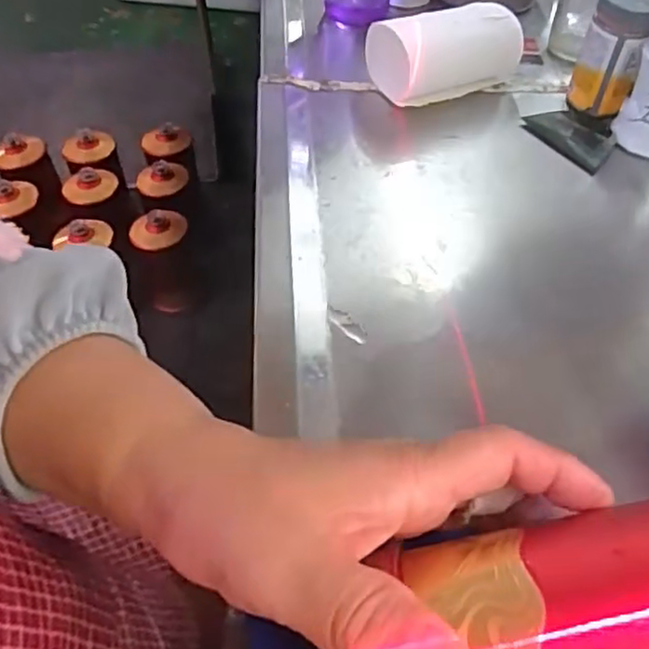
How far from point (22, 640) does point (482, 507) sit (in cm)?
15.3

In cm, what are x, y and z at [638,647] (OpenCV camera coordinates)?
(8.7, 8.7, 18.5)

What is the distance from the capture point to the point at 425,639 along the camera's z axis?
17.3cm

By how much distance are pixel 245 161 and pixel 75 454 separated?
138.4 centimetres

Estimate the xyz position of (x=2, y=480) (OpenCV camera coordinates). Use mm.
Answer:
(-119, 55, 273)

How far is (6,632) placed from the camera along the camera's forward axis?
0.743ft

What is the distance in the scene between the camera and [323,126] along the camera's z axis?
55.1 centimetres

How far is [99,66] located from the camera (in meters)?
1.696

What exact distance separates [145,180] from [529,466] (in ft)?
3.337

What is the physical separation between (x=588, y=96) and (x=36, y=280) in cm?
47.6

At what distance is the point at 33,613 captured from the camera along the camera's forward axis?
24.2 centimetres

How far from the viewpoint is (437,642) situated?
0.564ft

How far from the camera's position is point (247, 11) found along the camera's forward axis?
1924 millimetres

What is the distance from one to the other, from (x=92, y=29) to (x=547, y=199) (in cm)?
163.0

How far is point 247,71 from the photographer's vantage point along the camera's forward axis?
1.823 meters

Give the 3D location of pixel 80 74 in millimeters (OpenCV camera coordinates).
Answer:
(-635, -672, 1731)

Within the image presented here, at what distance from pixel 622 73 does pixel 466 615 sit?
1.604 feet

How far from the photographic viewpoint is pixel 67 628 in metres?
0.259
